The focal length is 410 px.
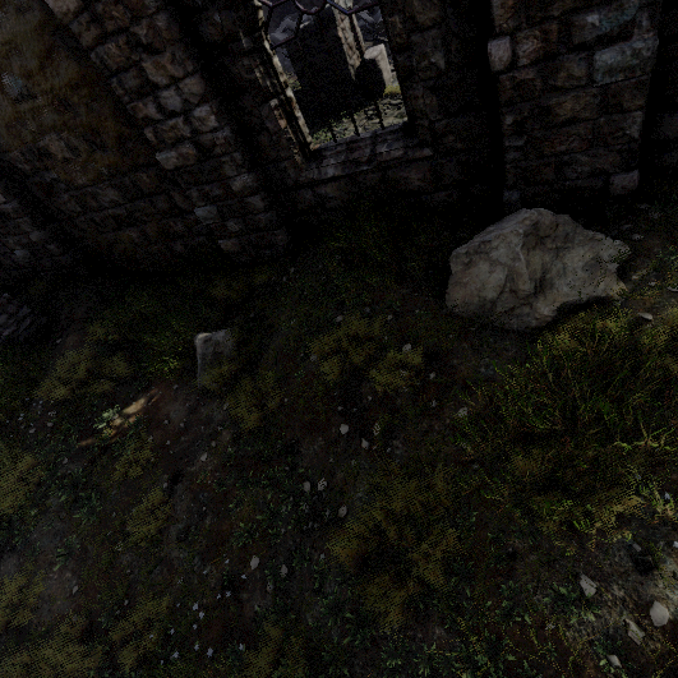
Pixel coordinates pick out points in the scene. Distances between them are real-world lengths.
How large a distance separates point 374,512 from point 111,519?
3.84 meters

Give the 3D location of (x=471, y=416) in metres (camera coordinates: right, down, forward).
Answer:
(1.22, 0.71, 3.78)

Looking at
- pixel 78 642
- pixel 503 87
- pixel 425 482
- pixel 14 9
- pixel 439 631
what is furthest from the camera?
pixel 14 9

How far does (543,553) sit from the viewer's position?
10.2 feet

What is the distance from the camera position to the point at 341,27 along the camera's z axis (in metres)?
8.47

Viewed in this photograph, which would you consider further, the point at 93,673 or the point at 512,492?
the point at 93,673

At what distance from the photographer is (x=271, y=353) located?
5812mm

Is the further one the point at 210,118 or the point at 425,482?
the point at 210,118

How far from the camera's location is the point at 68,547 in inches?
203

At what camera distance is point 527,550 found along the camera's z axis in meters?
3.03

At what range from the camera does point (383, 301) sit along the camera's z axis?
530 centimetres

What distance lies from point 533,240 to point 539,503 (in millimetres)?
2615

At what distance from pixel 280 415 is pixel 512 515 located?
2868 mm

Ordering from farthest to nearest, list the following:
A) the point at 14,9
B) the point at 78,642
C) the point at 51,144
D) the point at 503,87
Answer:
1. the point at 51,144
2. the point at 14,9
3. the point at 78,642
4. the point at 503,87

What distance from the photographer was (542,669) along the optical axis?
282 cm

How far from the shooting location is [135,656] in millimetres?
4295

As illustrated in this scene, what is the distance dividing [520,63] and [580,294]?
234cm

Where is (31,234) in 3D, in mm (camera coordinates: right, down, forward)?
(-6332, -2164, 8267)

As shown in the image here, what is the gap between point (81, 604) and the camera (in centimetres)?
482

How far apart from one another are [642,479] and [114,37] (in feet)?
22.8

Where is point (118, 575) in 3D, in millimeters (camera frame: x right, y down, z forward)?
(-2624, 2796, 4922)

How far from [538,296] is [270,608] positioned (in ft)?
13.3

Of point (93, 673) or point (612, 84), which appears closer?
point (612, 84)
